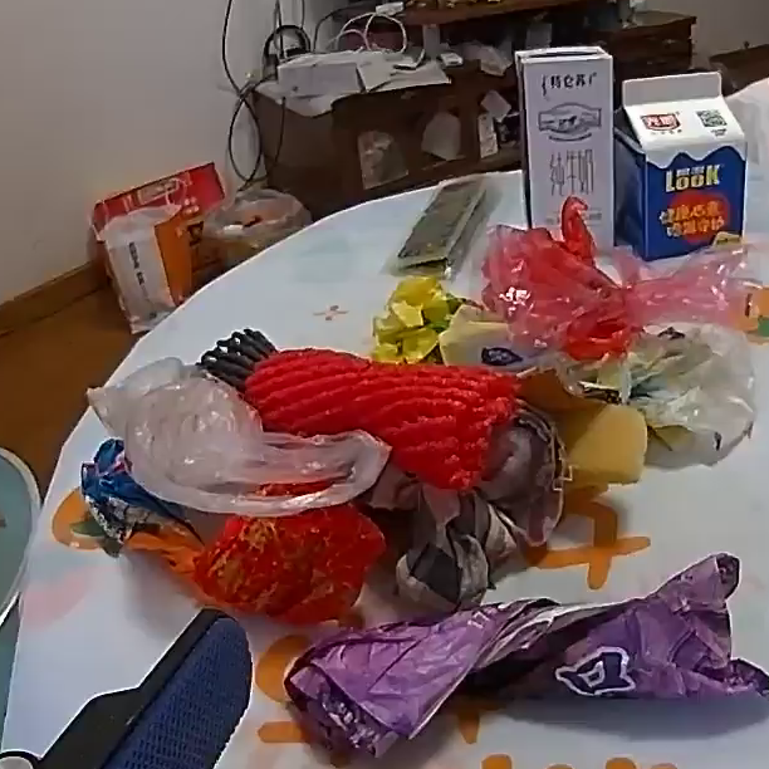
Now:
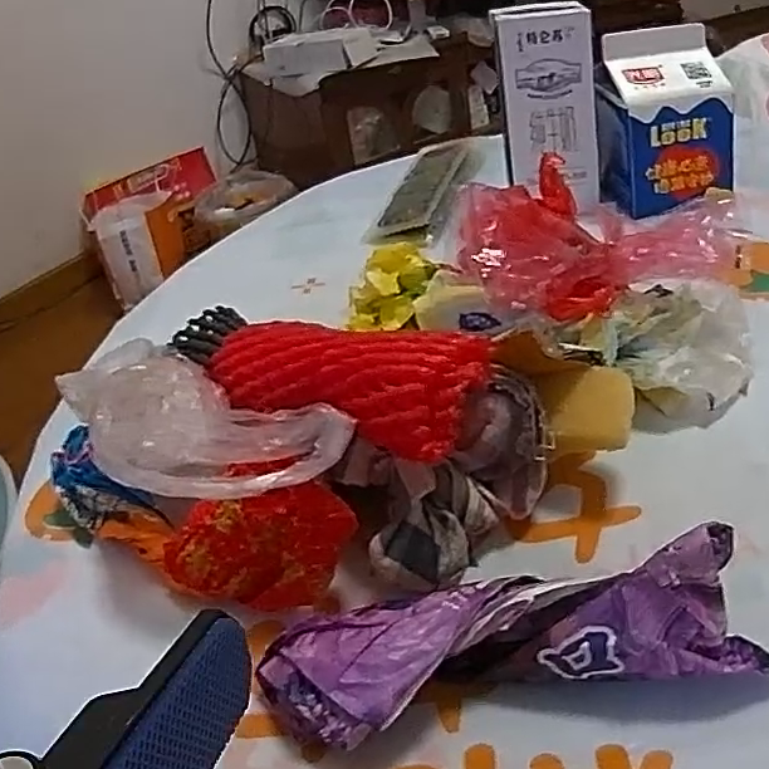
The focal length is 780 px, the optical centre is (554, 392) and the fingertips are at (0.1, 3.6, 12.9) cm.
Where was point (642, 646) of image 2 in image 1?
[653, 666]
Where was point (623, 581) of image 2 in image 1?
[636, 606]
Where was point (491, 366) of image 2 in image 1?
[516, 401]
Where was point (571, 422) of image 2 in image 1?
[587, 457]
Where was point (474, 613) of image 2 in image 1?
[497, 632]
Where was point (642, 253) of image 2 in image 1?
[658, 298]
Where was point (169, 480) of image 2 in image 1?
[206, 496]
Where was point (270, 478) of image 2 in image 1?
[306, 498]
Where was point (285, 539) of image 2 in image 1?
[317, 557]
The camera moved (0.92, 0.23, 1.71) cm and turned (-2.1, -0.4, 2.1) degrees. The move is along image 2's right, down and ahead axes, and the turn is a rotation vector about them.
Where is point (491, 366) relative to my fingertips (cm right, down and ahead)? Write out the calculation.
Match in image 1: (516, 401)
Lens distortion: small
With the camera's turn undone = (516, 401) rotated by (2.1, 0.4, -2.1) degrees = (521, 374)
Parallax in x = 521 - 491 = 30 px
Pixels from centre = 521 - 554 = -33 px
Depth = (focal length * move right - pixels from centre * move ahead) / parallax = (780 * 0.92 - (-33) * 1.71) / 30 = (717.6 - (-56.43)) / 30 = 774.03 / 30 = 25.8 cm
Right of the camera = (x - centre x) * depth / focal length = (491 - 554) * 25.8 / 780 = -2.1 cm
Down from the camera = (y - centre y) * depth / focal length = (366 - 392) * 25.8 / 780 = -0.9 cm
Offset = (right, down, depth) - fingertips = (-2.1, -0.9, 25.8) - (0.1, 3.6, 12.9) = (-2.2, -4.5, 12.9) cm
Between the fingers? no
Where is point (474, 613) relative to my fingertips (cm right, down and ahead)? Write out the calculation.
Match in image 1: (497, 632)
Lens distortion: small
With the camera's turn undone = (497, 632) rotated by (2.1, 0.4, -2.1) degrees = (511, 603)
Parallax in x = 511 - 474 = 37 px
Pixels from centre = 511 - 554 = -43 px
Depth = (focal length * move right - pixels from centre * move ahead) / parallax = (780 * 0.92 - (-43) * 1.71) / 37 = (717.6 - (-73.53)) / 37 = 791.13 / 37 = 21.4 cm
Right of the camera ≈ -2.3 cm
Down from the camera ≈ 6.3 cm
Offset = (right, down, depth) - fingertips = (-2.3, 6.3, 21.4) - (0.1, 3.6, 12.9) = (-2.4, 2.7, 8.5) cm
Between the fingers? no
